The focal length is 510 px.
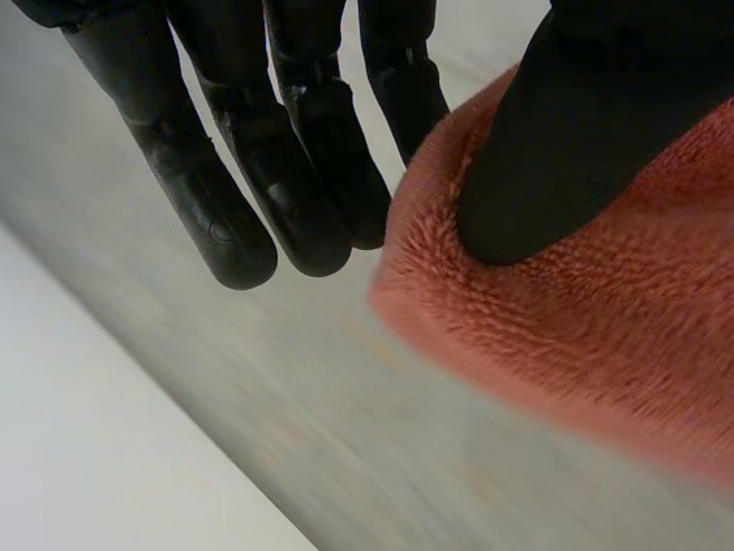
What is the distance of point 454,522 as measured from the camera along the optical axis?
0.54 m

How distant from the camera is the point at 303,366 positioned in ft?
2.01

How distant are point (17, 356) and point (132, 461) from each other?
7.46 inches

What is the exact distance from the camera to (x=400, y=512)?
22.07 inches

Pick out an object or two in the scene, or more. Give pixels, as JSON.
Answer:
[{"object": "orange towel", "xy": [636, 343]}]

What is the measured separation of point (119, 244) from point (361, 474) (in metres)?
0.44

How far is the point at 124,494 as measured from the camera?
56.9 cm

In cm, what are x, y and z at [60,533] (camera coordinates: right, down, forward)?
(-31.0, 26.2, 51.7)

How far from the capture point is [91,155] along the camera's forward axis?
722mm

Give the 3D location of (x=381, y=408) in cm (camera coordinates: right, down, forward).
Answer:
(1.7, 15.2, 58.2)

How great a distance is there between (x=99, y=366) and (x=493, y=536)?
51.8cm

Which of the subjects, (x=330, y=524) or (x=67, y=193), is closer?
(x=330, y=524)

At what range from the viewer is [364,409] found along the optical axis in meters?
0.59

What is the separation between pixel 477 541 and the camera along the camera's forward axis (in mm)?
533

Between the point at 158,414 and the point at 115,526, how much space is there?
0.14 meters

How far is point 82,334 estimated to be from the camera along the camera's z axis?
2.230 feet
